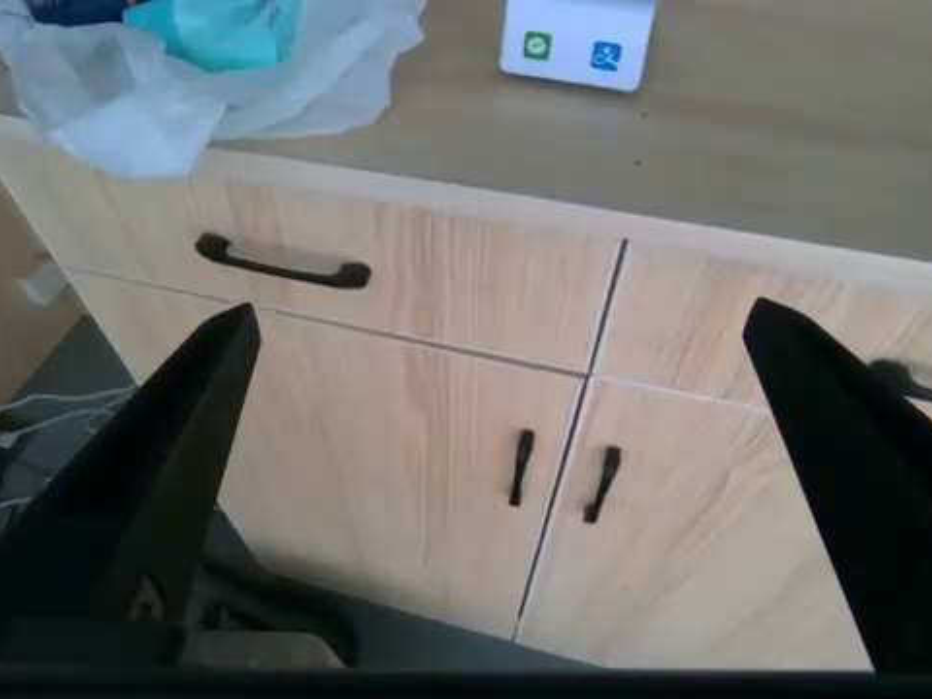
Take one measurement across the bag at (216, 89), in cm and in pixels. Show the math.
True size ~ 18.4 cm
Endpoints: (16, 89), (389, 89)
Apparent size = 389 - 16 = 373 px
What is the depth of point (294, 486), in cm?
77.6
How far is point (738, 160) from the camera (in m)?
0.40
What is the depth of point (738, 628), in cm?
82.0
